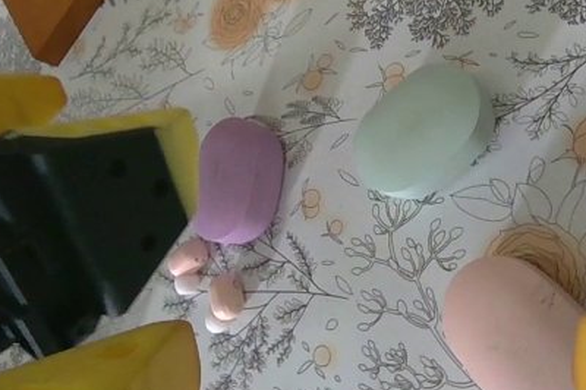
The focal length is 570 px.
Operator: Within the camera frame, is the shut pink case at 522,340 situated up or down from the shut lilac case at 238,178?
Robot: Down
Operator: Looking at the image, is the shut mint case at 419,129 to the left or to the right of the gripper's fingertips?
Robot: Right
Operator: Is the shut pink case at 522,340 closer to the camera or farther from it than the shut lilac case at 238,178?
Robot: Closer
Operator: Which horizontal side of the shut lilac case at 238,178 does the robot's hand occupy in the photo?
Robot: Right
Operator: Answer left or right: which side of the shut pink case at 522,340 is the hand on in the photo?
Robot: Left
Operator: The shut mint case at 419,129 remains still. In the picture, must the shut pink case at 522,340 travel down or up to get to it?
Robot: Up
Operator: Would the fingertips undershoot the level of the shut mint case at 419,129 were the gripper moved 50 mm forward along its axis?
Robot: Yes
